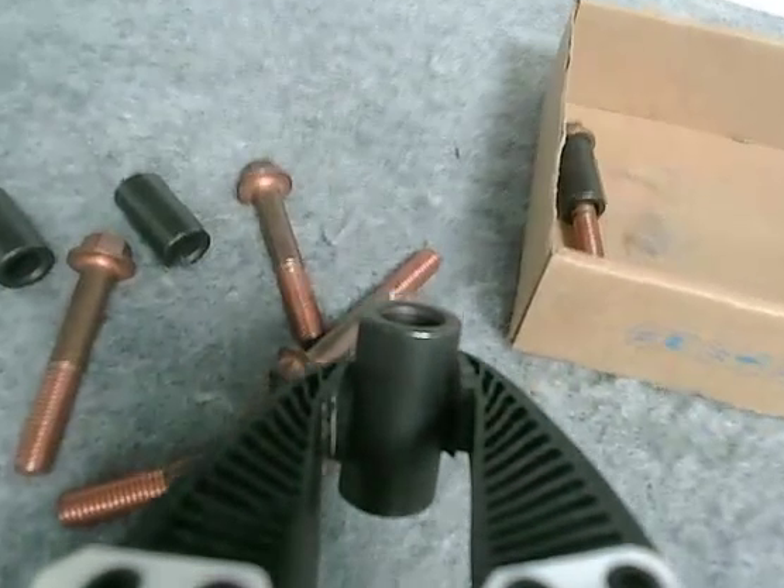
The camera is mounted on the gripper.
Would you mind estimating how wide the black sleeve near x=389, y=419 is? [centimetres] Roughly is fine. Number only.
2
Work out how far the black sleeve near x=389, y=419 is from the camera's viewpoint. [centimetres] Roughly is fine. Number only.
11
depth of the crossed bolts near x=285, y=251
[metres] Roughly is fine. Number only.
0.22
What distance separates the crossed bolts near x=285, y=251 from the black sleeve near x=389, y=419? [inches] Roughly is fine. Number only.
5
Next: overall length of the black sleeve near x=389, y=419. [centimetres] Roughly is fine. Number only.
4
